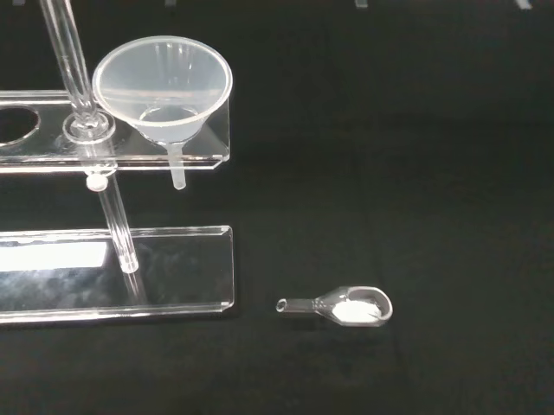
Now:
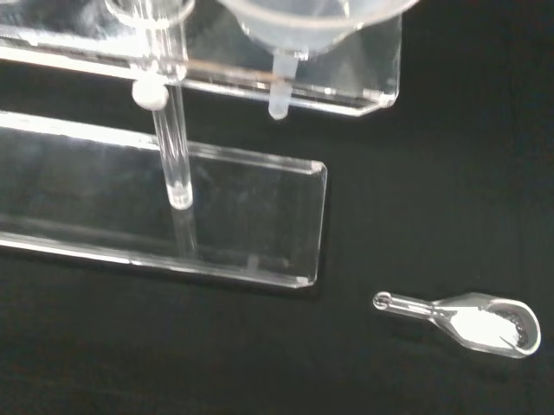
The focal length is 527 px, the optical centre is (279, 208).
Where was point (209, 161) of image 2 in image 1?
[148, 238]
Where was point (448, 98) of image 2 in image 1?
[312, 170]
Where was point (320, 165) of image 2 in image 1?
[227, 227]
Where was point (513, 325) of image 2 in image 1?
[374, 305]
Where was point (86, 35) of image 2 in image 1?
[57, 153]
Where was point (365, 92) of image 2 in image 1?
[214, 156]
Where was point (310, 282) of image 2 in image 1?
[230, 304]
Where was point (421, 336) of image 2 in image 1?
[313, 325]
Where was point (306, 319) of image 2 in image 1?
[231, 329]
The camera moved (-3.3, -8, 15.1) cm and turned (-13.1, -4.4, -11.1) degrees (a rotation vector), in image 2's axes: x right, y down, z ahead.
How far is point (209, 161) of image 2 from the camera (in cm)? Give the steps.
In image 1: (148, 238)
Lens distortion: small
Without the rotation = (148, 238) rotated by (13.1, 4.4, 11.1) degrees = (197, 96)
Disparity in y = 96 - 161 = -65 px
Pixels from centre = 96 - 208 = -112 px
Depth = (focal length * move down - pixels from centre * move ahead) / disparity = (527 * (-8) - (-112) * 15.1) / (-65) = (-4216 - (-1691.2)) / (-65) = -2524.8 / (-65) = 38.8 cm
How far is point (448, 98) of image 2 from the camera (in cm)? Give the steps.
In image 1: (312, 170)
Lens distortion: small
Without the rotation = (312, 170) rotated by (13.1, 4.4, 11.1) degrees = (374, 56)
Disparity in x = 374 - 448 = -74 px
Pixels from centre = 374 - 279 = 95 px
Depth = (focal length * move right - pixels from centre * move ahead) / disparity = (527 * (-3.3) - 95 * 15.1) / (-74) = (-1739.1 - 1434.5) / (-74) = -3173.6 / (-74) = 42.9 cm
